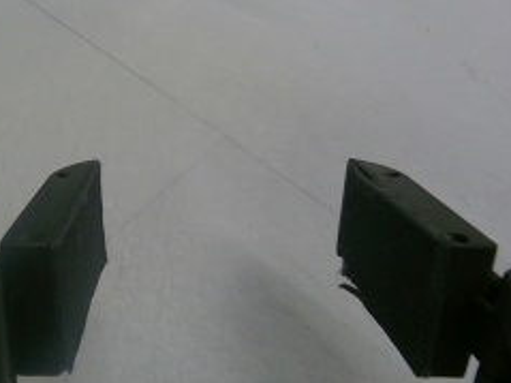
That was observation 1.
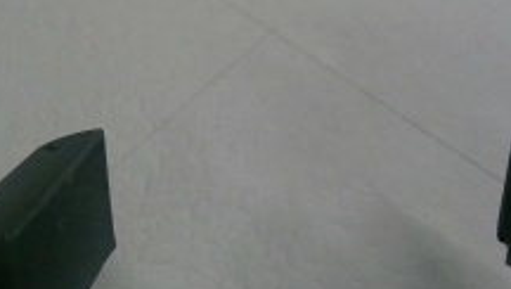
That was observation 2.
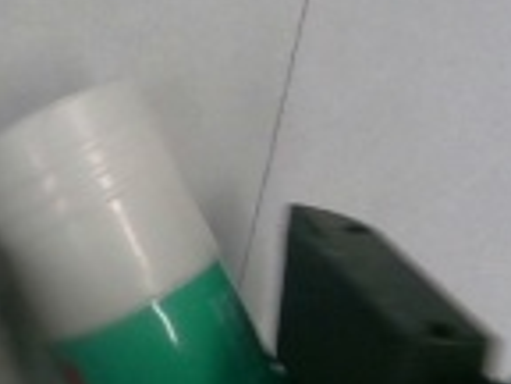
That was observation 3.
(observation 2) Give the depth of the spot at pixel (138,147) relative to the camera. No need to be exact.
146 mm
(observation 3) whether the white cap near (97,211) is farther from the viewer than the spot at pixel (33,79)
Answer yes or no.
no
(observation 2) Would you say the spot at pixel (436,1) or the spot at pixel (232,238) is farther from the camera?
the spot at pixel (436,1)
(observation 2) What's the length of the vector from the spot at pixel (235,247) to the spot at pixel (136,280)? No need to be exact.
26 mm
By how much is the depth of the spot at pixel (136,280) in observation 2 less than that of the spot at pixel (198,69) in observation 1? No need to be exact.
64 mm
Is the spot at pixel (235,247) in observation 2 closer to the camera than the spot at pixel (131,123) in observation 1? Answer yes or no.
yes
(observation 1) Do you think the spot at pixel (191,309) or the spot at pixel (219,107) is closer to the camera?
the spot at pixel (191,309)
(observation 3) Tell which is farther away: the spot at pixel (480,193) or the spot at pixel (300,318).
the spot at pixel (480,193)
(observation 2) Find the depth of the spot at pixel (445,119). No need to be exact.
143 mm
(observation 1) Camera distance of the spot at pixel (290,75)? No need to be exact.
190 mm
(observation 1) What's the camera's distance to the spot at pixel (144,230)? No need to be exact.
152 mm
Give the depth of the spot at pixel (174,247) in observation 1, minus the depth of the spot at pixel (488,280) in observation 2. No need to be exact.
28 mm
